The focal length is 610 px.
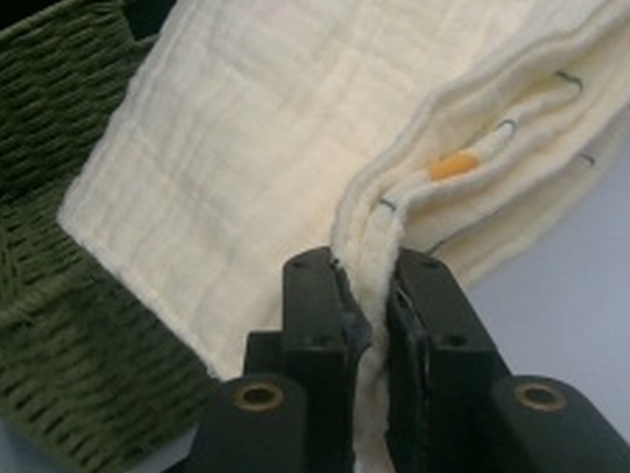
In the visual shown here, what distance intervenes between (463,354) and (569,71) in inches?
2.89

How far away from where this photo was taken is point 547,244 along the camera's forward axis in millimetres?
329

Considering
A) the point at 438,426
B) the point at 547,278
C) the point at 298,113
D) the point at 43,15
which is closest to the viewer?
the point at 438,426

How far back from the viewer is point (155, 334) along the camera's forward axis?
246 millimetres

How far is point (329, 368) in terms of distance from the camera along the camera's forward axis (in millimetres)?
76

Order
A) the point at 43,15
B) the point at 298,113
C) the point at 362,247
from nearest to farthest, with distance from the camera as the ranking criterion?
the point at 362,247, the point at 298,113, the point at 43,15

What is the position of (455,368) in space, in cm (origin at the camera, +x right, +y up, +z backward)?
(1.7, -1.6, -7.4)

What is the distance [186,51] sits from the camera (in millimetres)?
170

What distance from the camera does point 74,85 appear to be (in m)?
0.43

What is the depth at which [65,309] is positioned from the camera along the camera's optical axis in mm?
217

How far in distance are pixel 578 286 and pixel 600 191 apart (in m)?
0.07

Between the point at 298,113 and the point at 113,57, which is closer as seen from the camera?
the point at 298,113

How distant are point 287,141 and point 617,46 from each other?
7.0 centimetres

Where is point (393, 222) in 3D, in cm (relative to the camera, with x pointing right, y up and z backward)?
(1.3, 0.2, -9.9)

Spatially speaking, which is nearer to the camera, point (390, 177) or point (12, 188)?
point (390, 177)

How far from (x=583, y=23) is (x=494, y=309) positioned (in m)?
0.20

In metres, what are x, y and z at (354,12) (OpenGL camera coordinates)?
(0.010, 0.057, -0.158)

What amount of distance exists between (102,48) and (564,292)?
338 mm

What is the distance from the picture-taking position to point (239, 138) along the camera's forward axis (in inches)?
5.61

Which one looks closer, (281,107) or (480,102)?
(480,102)

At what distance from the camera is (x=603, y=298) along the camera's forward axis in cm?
29.9

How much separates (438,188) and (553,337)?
8.43 inches

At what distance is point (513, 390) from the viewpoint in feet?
0.23
